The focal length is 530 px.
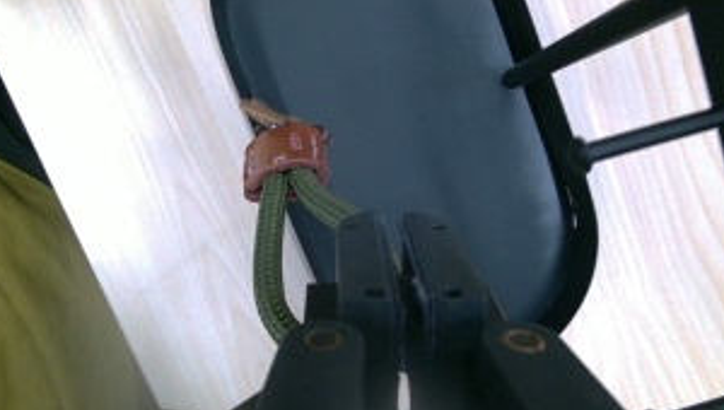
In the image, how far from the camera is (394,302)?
78 mm

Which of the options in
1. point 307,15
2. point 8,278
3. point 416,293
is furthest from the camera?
point 8,278

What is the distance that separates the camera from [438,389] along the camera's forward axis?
0.261 feet

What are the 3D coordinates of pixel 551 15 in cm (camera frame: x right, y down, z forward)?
(10.6, -10.6, 30.2)

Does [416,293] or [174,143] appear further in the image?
[174,143]

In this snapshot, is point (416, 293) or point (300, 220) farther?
point (300, 220)

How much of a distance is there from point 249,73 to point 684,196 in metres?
0.26

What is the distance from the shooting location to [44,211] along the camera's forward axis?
1.201ft

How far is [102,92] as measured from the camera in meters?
0.30

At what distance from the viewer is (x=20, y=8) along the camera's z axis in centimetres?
29.6

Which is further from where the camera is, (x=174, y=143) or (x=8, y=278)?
(x=8, y=278)

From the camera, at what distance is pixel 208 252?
311mm

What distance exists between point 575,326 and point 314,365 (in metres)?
0.30

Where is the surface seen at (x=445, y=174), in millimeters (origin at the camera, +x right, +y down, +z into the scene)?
(48, -17, 308)

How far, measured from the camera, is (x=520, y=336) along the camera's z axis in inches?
2.85

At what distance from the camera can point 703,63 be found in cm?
13.3

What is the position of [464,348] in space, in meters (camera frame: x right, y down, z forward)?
(0.015, 0.021, 0.078)

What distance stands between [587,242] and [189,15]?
25.7 centimetres

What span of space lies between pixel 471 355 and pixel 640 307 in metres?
0.29

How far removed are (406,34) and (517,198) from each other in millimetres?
114

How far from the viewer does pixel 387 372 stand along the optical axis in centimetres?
7.8

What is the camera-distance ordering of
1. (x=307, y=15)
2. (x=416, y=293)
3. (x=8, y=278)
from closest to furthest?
(x=416, y=293), (x=307, y=15), (x=8, y=278)

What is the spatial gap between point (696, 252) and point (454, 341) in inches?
11.97
